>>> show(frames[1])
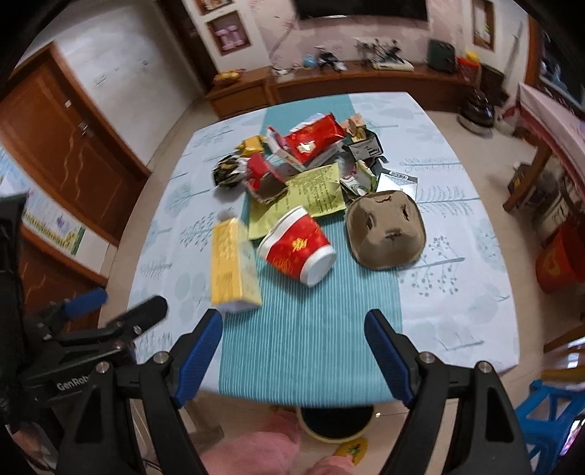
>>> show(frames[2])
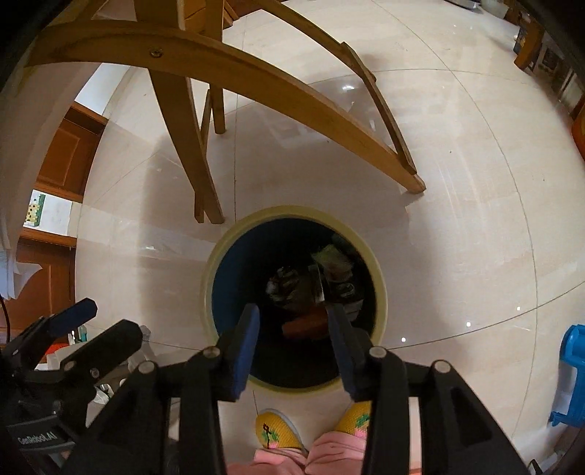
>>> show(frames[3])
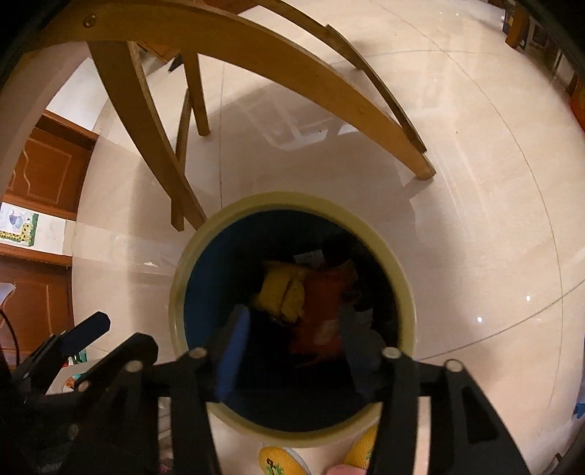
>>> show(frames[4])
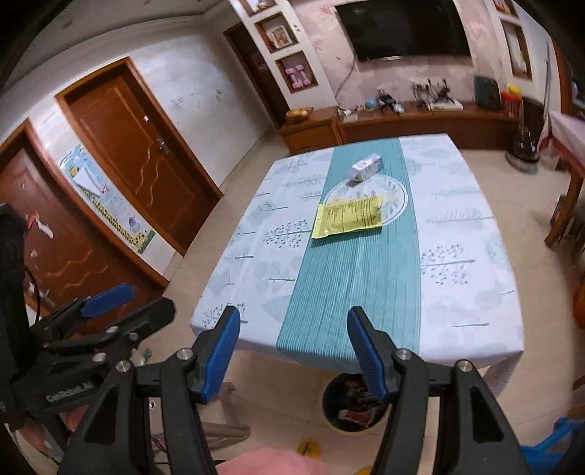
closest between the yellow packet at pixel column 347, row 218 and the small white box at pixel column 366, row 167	The yellow packet.
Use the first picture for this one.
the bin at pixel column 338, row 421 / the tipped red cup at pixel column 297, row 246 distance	28.6 inches.
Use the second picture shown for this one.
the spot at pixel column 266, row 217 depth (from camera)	10.4 inches.
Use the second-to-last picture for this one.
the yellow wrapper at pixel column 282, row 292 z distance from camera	11.5 inches.
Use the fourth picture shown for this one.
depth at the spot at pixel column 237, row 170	105.3 inches.
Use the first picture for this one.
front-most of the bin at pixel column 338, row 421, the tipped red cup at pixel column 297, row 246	The tipped red cup.
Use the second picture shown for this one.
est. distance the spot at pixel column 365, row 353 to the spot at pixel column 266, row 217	8.3 inches.
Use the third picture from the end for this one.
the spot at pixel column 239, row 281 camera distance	13.4 inches.
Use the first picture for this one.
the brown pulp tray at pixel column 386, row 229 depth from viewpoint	9.1 inches.
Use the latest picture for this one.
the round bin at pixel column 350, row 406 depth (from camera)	25.3 inches.
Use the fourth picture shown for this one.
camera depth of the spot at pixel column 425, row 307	11.3 inches.
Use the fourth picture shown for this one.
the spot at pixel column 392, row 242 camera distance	15.1 inches.
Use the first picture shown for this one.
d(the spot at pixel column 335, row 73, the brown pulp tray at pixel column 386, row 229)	64.7 inches.
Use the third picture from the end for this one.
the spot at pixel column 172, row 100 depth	6.2 inches.
